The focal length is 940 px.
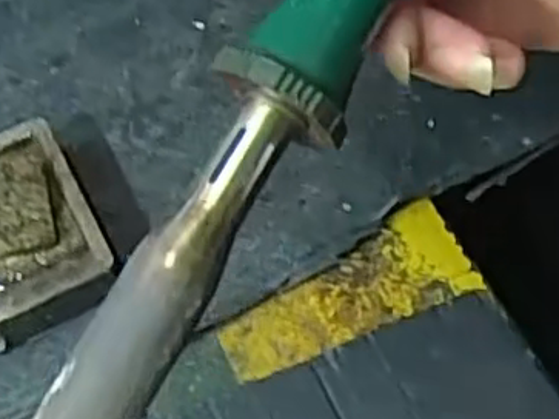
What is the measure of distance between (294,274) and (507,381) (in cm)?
7.9

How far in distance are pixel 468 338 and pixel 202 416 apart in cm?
9.0

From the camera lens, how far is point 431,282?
0.321 meters

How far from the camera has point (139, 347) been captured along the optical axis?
7.80 inches

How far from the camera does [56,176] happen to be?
32.9 centimetres

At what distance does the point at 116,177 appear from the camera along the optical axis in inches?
13.89

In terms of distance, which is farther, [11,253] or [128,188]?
[128,188]

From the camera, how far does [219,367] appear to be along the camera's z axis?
31.1 centimetres

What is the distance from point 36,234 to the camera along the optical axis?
311mm

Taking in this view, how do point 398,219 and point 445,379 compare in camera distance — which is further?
point 398,219

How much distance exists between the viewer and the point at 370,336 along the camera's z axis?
12.15 inches

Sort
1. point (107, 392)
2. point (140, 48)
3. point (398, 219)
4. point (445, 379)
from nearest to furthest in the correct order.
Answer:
point (107, 392) < point (445, 379) < point (398, 219) < point (140, 48)

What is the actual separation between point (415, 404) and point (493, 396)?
0.025m

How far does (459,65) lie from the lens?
233mm

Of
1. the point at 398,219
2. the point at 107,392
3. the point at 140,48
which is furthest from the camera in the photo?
the point at 140,48

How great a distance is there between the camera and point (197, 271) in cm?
20.2

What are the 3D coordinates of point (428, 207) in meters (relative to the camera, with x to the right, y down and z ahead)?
(0.053, -0.001, 0.336)

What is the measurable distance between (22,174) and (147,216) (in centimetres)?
4.5

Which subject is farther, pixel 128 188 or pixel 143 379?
pixel 128 188

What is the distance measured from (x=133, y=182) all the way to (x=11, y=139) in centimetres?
4.6

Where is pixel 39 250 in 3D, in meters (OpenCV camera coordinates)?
(-0.078, 0.013, 0.310)

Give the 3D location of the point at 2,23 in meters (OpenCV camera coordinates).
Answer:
(-0.113, -0.076, 0.391)

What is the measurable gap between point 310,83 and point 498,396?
0.139 metres
